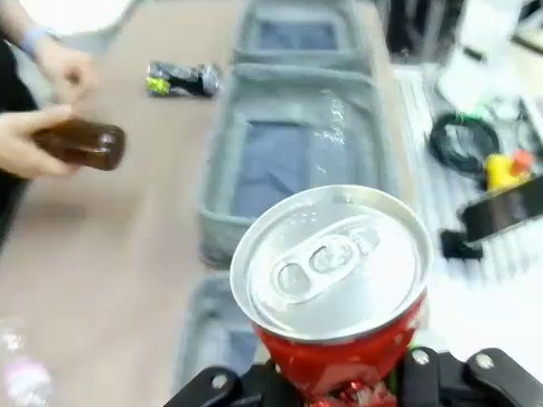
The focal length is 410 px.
camera-to-point at (31, 217) distance = 54.2 centimetres.
farther of the crushed red can located at (329, 302) and the point at (504, 283) = The point at (504, 283).
the point at (536, 237) or the point at (426, 88) in front = The point at (536, 237).
distance from camera to the point at (282, 77) = 58.4 centimetres.
the point at (499, 69) camera depth = 75.0 centimetres.
est. distance the point at (499, 69) to the crushed red can located at (329, 302) = 87.7 centimetres.
depth at the point at (305, 230) = 10.3 centimetres.
